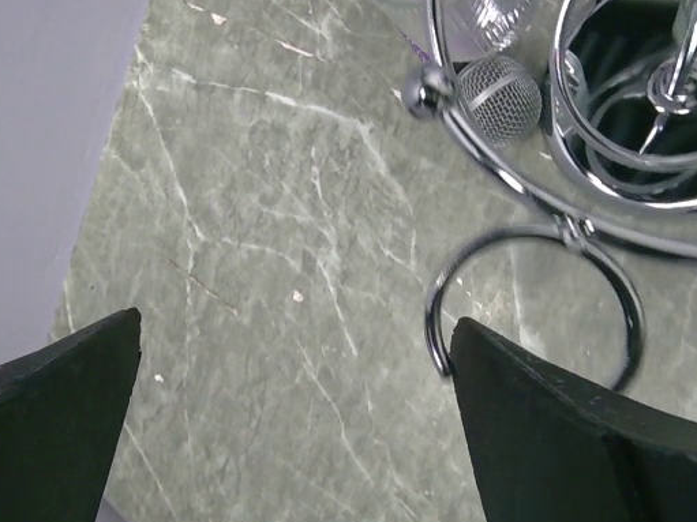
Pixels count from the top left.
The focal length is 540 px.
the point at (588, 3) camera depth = 33.4 cm
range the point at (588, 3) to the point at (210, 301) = 36.9 cm
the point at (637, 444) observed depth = 6.5 cm
